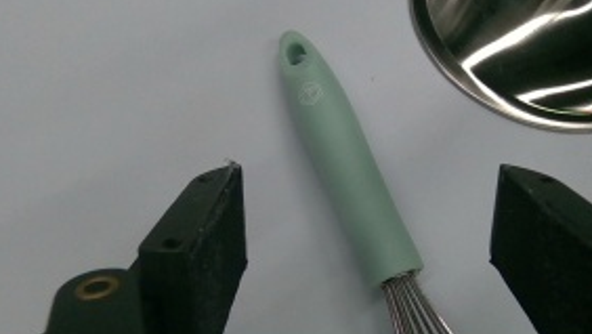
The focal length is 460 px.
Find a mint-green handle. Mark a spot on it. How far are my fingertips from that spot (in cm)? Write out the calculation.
Where the fingertips would meet: pixel (360, 202), depth ≈ 11.4 cm
Mint-green handle: pixel (334, 141), depth ≈ 18.5 cm
Forward = object depth − fingertip depth = 18.5 − 11.4 = 7.1 cm
Right of the fingertips ≈ -0.4 cm
Down from the fingertips ≈ -2.0 cm
Straight-line distance = √(forward² + right² + down²) = √(7.1² + (-0.4)² + (-2.0)²) = 7.4 cm
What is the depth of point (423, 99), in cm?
22.1
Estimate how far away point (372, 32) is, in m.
0.235
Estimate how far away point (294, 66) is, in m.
0.204
